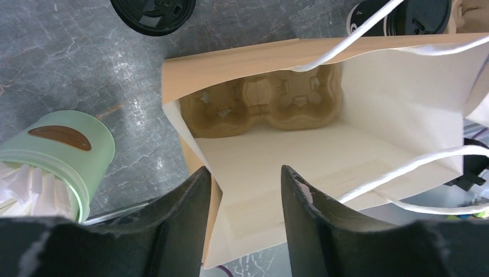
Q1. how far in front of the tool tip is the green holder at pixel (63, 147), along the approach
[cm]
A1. 7.5 centimeters.

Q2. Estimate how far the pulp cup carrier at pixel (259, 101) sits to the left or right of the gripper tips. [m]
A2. 0.018 meters right.

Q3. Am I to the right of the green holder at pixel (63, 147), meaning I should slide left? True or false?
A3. True.

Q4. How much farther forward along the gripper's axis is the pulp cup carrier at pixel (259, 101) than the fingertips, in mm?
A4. 185 millimeters.

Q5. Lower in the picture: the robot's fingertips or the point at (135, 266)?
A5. The point at (135, 266).

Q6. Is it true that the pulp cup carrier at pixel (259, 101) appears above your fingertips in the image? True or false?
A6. True.

